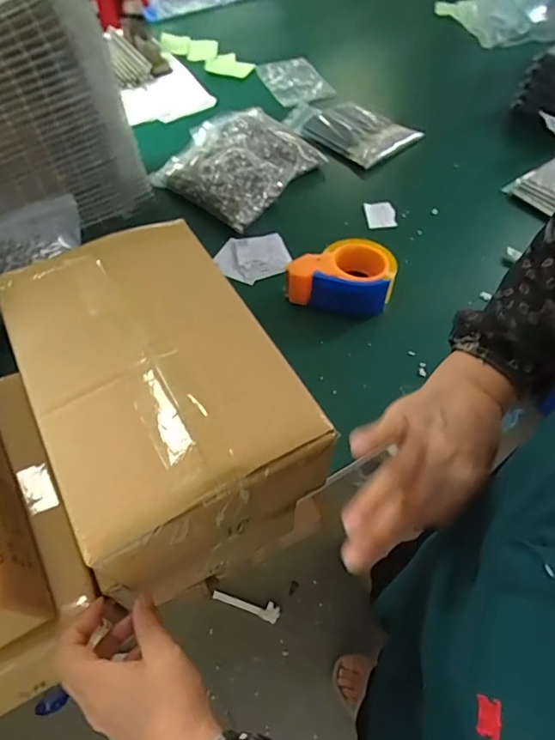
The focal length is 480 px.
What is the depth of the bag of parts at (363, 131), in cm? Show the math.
Endpoints: (284, 120), (424, 136)
True size: about 26.3 cm
Size in the image = sqrt((424 - 284)^2 + (136 - 120)^2) = 141 px
Distance = focal length * true size / size in the image = 480 * 26.3 / 141 = 89.5 cm
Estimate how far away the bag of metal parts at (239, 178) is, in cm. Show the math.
Endpoints: (283, 124), (204, 210)
True size: about 20.1 cm
Size in the image = sqrt((283 - 204)^2 + (210 - 124)^2) = 117 px
Distance = focal length * true size / size in the image = 480 * 20.1 / 117 = 82.5 cm
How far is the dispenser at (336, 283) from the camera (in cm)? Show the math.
Endpoints: (286, 277), (396, 277)
True size: about 14.9 cm
Size in the image = 396 - 286 = 110 px
Distance = focal length * true size / size in the image = 480 * 14.9 / 110 = 65.0 cm
